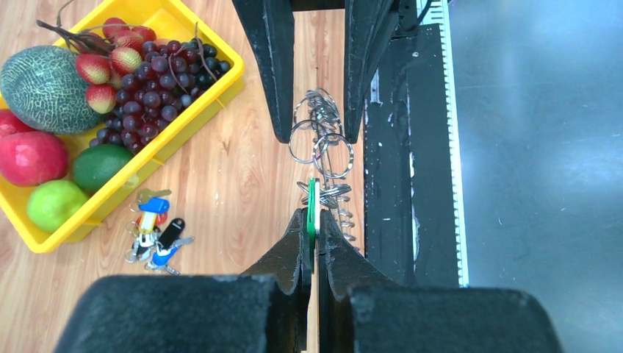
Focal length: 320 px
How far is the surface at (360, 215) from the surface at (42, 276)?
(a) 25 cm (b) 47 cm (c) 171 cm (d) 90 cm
b
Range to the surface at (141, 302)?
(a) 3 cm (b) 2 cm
a
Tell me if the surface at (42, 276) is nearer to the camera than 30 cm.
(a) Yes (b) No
b
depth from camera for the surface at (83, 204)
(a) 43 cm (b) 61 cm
a
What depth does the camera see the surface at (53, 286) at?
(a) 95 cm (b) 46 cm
b
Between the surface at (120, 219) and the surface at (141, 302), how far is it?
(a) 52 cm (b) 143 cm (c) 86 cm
a
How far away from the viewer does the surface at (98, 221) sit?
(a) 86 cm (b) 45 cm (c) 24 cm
b
